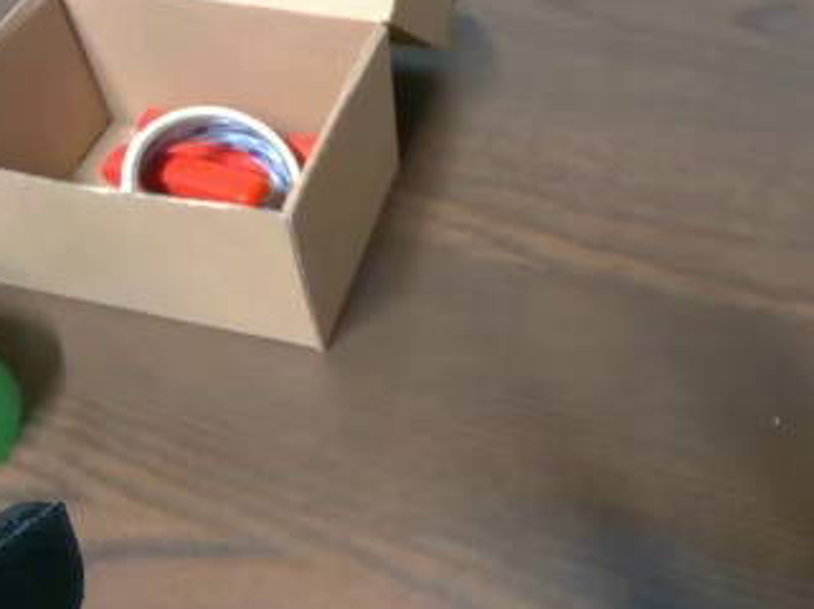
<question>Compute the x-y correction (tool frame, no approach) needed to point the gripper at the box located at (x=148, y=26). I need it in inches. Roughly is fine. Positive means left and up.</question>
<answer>(+7, +0)</answer>
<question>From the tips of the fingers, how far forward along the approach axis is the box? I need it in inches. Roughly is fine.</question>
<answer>15</answer>
